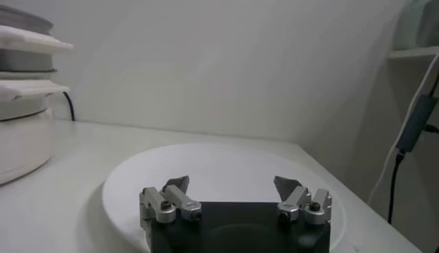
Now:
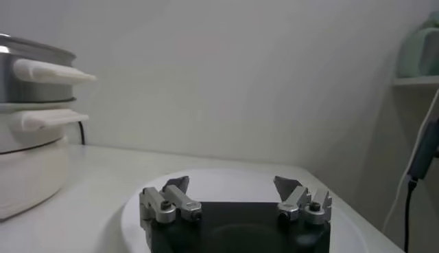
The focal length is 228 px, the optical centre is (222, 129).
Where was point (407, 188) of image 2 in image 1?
[395, 160]
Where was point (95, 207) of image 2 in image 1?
[82, 179]
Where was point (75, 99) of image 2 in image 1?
[55, 70]
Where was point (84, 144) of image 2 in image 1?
[73, 120]
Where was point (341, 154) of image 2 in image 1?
[333, 129]
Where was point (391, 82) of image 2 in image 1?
[387, 55]
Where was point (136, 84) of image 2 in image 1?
[124, 58]
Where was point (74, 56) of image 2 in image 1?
[50, 23]
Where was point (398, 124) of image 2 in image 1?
[391, 99]
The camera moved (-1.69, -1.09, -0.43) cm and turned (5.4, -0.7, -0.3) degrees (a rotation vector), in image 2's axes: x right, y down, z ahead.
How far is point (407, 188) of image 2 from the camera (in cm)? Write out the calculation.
Match in image 1: (395, 160)
Lens distortion: small
Corrected for the turn = (395, 160) rotated by (-5.4, 0.7, 0.3) degrees = (402, 184)
Parallax in x = 402 − 407 = -5 px, too small to triangulate
Depth ≈ 55.0 cm
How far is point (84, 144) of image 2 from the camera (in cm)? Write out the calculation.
Match in image 1: (73, 120)
Lens distortion: small
Corrected for the turn = (73, 120) rotated by (-5.4, 0.7, 0.3) degrees = (77, 141)
Parallax in x = 77 − 84 = -7 px, too small to triangulate
Depth ≈ 63.6 cm
